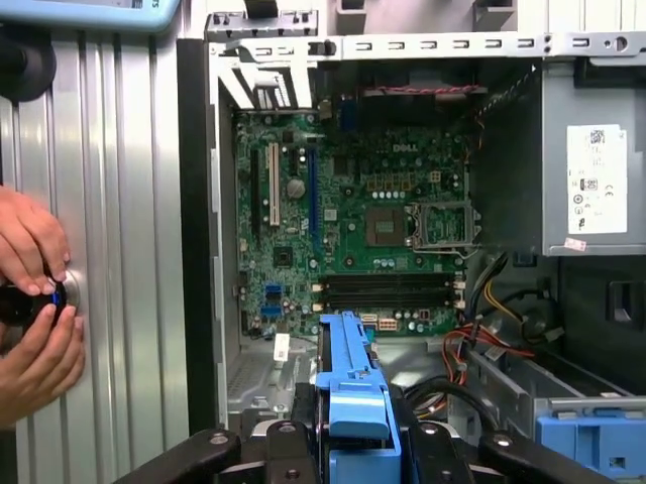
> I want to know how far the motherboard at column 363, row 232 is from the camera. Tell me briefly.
About 43.2 centimeters from the camera.
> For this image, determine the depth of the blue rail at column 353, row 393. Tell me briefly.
13.2 centimeters from the camera.
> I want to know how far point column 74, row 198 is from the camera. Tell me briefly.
Depth: 45.2 centimeters.
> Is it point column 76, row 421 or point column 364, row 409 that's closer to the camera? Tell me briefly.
The closer one is point column 364, row 409.
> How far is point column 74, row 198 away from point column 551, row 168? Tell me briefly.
48.0 centimeters
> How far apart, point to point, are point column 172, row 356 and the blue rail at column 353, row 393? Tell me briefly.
About 38.5 centimeters, straight-line.
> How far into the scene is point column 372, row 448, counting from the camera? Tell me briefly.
Maybe 11.8 centimeters.
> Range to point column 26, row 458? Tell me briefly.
About 46.2 centimeters.
